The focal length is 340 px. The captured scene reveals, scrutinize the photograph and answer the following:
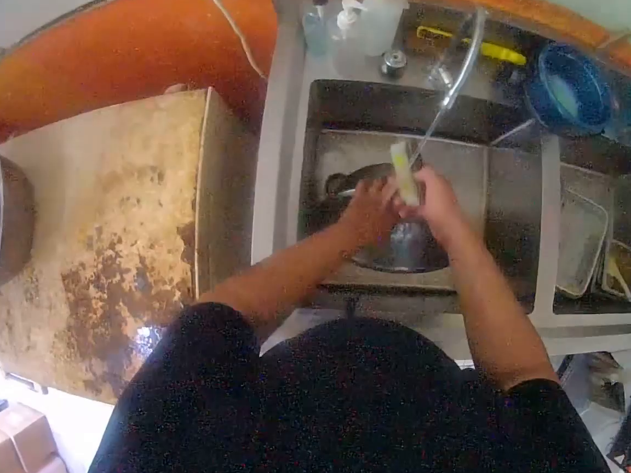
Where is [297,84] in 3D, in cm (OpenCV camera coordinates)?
(-4.0, -28.6, 58.9)

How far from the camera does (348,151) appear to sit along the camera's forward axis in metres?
0.830

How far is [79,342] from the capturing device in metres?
0.573

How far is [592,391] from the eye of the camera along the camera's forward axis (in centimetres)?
82.3

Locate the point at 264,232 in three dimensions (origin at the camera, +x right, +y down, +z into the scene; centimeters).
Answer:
(-9.0, -0.7, 58.6)

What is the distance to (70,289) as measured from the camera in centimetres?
56.8

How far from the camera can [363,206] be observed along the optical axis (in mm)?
559

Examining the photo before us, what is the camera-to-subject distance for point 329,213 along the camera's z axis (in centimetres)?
84.2

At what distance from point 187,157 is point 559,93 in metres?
0.745

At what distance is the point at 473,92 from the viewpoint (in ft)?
2.073

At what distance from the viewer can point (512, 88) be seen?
22.31 inches

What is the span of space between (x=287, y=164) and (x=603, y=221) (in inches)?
34.16

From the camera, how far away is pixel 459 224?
16.77 inches

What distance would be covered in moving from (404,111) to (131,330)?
0.720 meters

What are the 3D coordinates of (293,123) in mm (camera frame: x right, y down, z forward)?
(-44, -207, 593)

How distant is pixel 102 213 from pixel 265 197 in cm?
34.1
